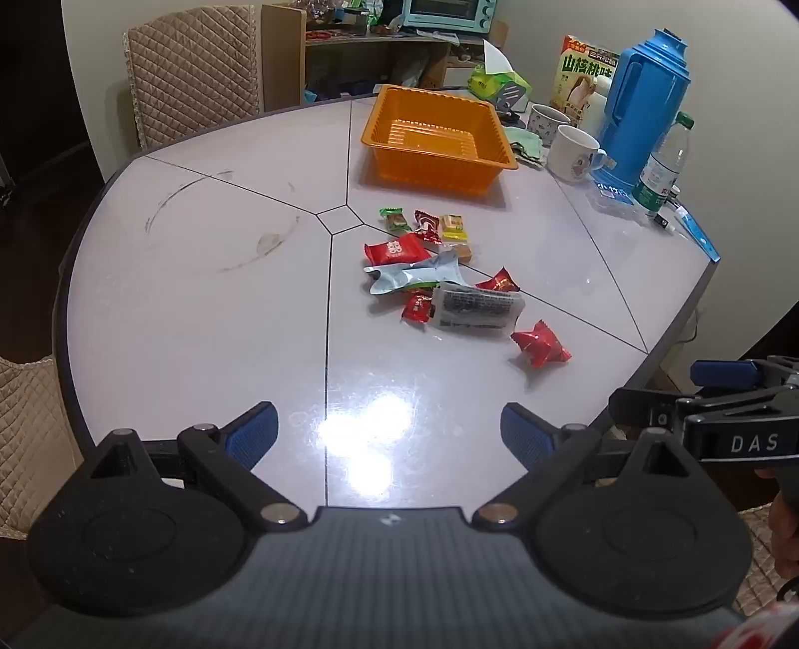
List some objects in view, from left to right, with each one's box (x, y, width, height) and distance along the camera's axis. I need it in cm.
1. beige quilted chair: [123, 5, 137, 145]; 86.7 cm
2. orange plastic basket: [362, 85, 156, 109]; 61.4 cm
3. silver snack packet: [364, 249, 104, 46]; 38.1 cm
4. red candy wrapper: [365, 233, 65, 33]; 39.3 cm
5. red candy wrapper: [401, 291, 31, 32]; 35.8 cm
6. red candy wrapper: [414, 210, 27, 35]; 42.6 cm
7. silver snack packet: [430, 282, 96, 50]; 34.8 cm
8. yellow snack bag: [440, 215, 27, 26]; 45.0 cm
9. green tissue pack: [467, 64, 65, 42]; 67.8 cm
10. red candy wrapper: [475, 267, 45, 25]; 39.2 cm
11. red candy wrapper: [511, 320, 60, 48]; 32.5 cm
12. white mug: [527, 104, 43, 43]; 63.1 cm
13. white mug: [547, 125, 61, 57]; 54.0 cm
14. yellow snack bag: [550, 35, 69, 89]; 61.5 cm
15. blue thermos: [593, 29, 97, 163]; 43.0 cm
16. clear plastic bottle: [632, 111, 62, 102]; 45.8 cm

